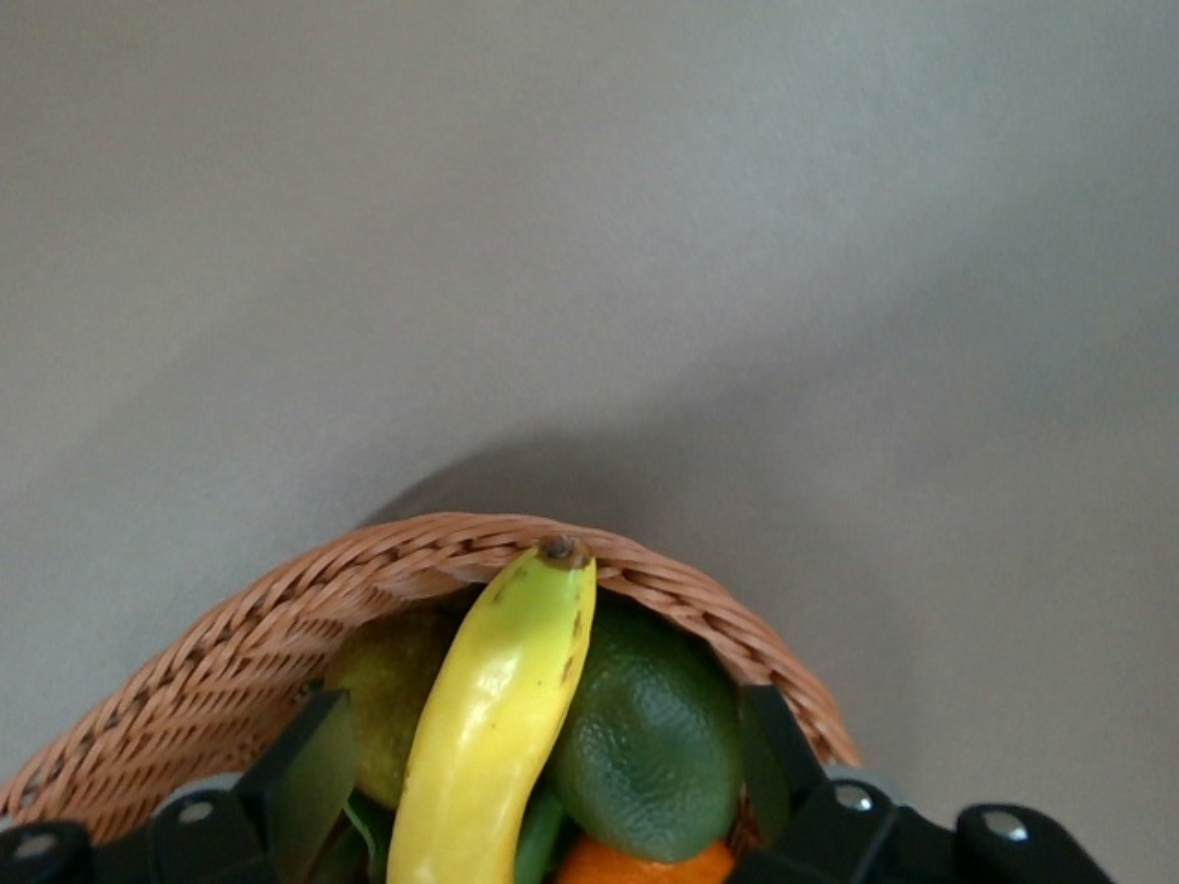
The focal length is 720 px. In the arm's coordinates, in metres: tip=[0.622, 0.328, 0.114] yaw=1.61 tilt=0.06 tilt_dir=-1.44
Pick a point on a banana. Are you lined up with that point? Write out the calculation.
Banana: at (509, 673)
Where the gripper would land: (555, 669)
Error right in the image ≈ -0.012 m
Error up in the image ≈ -0.001 m
Image right, in the arm's axes = (cos(yaw), sin(yaw)) = (cos(1.61), sin(1.61)) = (-0.039, 0.999)
Image up, in the arm's axes = (-sin(yaw), cos(yaw)) = (-0.999, -0.039)
Move = error right · image right + error up · image up = -0.012 · (-0.039, 0.999) + (-0.001) · (-0.999, -0.039) = (0.001, -0.012) m
Target = tip + move = (0.622, 0.328) + (0.001, -0.012) = (0.623, 0.316) m
Distance to move = √(0.001² + (-0.012)²) = 0.012 m
Lined up (within 0.02 m)? 0.012 < 0.02, so yes
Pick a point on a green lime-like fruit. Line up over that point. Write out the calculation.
Green lime-like fruit: at (645, 763)
Where the gripper would land: (555, 669)
Error right in the image ≈ 0.024 m
Error up in the image ≈ -0.038 m
Image right, in the arm's axes = (cos(yaw), sin(yaw)) = (cos(1.61), sin(1.61)) = (-0.039, 0.999)
Image up, in the arm's axes = (-sin(yaw), cos(yaw)) = (-0.999, -0.039)
Move = error right · image right + error up · image up = 0.024 · (-0.039, 0.999) + (-0.038) · (-0.999, -0.039) = (0.037, 0.025) m
Target = tip + move = (0.622, 0.328) + (0.037, 0.025) = (0.659, 0.353) m
Distance to move = √(0.037² + 0.025²) = 0.045 m
Lined up before the move (within 0.02 m)? 0.045 ≥ 0.02, so no
